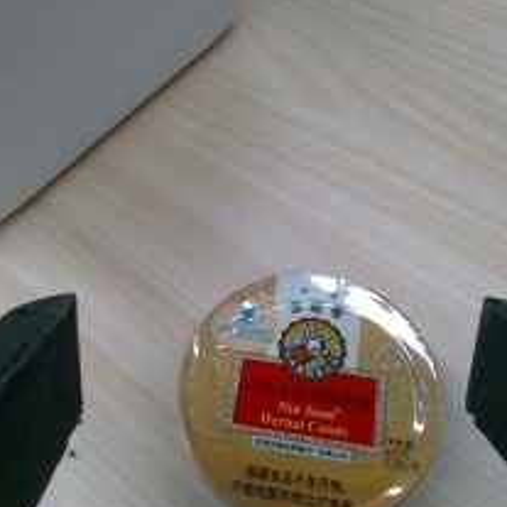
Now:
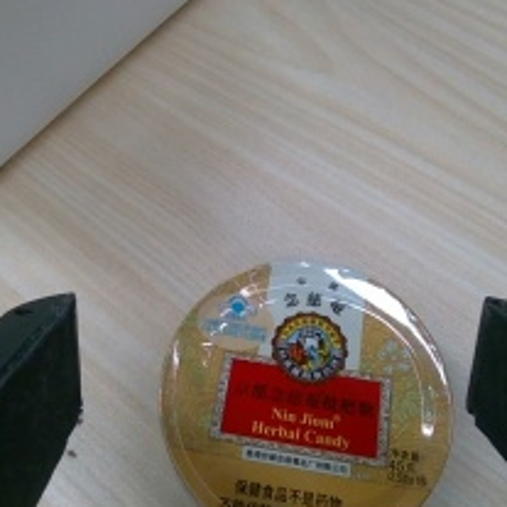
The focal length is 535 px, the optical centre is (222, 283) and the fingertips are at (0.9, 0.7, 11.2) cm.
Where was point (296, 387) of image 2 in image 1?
[300, 383]
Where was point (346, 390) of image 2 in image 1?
[345, 386]
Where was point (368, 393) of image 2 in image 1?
[366, 388]
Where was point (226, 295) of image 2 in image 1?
[237, 303]
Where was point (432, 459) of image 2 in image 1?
[424, 447]
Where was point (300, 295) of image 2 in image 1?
[303, 302]
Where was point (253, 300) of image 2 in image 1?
[261, 307]
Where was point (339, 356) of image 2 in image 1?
[339, 356]
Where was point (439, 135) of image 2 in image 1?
[432, 162]
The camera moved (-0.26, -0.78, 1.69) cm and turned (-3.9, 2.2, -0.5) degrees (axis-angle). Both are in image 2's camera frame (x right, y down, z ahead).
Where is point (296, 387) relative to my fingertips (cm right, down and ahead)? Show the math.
Same point in image 1: (300, 383)
Lens distortion: small
Corrected for the turn = (300, 383) rotated by (3.9, -2.2, 0.5) degrees = (278, 346)
Disparity in y = 346 − 387 = -41 px
Pixels from centre = 346 − 283 = 63 px
Depth = (focal length × move down − pixels from centre × move ahead) / disparity = (535 × (-0.78) − 63 × 1.69) / (-41) = (-417.3 − 106.47) / (-41) = -523.77 / (-41) = 12.8 cm
Right of the camera = (x − centre x) × depth / focal length = (296 − 222) × 12.8 / 535 = 1.8 cm
Down from the camera = (y − centre y) × depth / focal length = (387 − 283) × 12.8 / 535 = 2.5 cm
From the fingertips = (right, down, depth) − fingertips = (1.8, 2.5, 12.8) − (0.9, 0.7, 11.2) = (0.9, 1.8, 1.6) cm
Would closing now pinch that exact spot? no
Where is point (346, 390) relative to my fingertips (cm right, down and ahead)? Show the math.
Same point in image 1: (345, 386)
Lens distortion: small
Corrected for the turn = (345, 386) rotated by (3.9, -2.2, 0.5) degrees = (322, 349)
Disparity in y = 349 − 390 = -41 px
Pixels from centre = 349 − 283 = 66 px
Depth = (focal length × move down − pixels from centre × move ahead) / disparity = (535 × (-0.78) − 66 × 1.69) / (-41) = (-417.3 − 111.54) / (-41) = -528.84 / (-41) = 12.9 cm
Right of the camera = (x − centre x) × depth / focal length = (346 − 222) × 12.9 / 535 = 3.0 cm
Down from the camera = (y − centre y) × depth / focal length = (390 − 283) × 12.9 / 535 = 2.6 cm
From the fingertips = (right, down, depth) − fingertips = (3.0, 2.6, 12.9) − (0.9, 0.7, 11.2) = (2.1, 1.9, 1.7) cm
Would closing now pinch that exact spot? no
